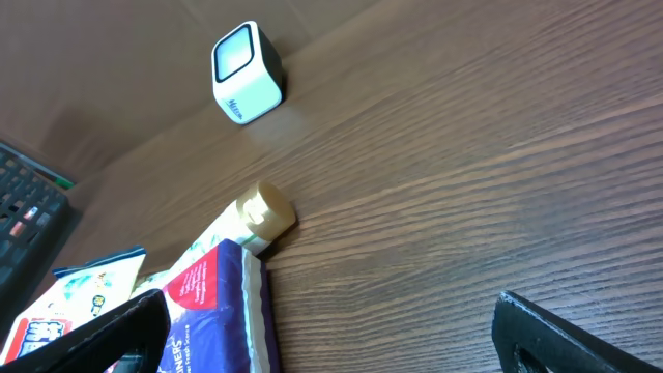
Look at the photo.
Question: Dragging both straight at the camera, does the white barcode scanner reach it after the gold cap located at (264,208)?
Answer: Yes.

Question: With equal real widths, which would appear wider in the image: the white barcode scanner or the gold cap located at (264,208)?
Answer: The gold cap.

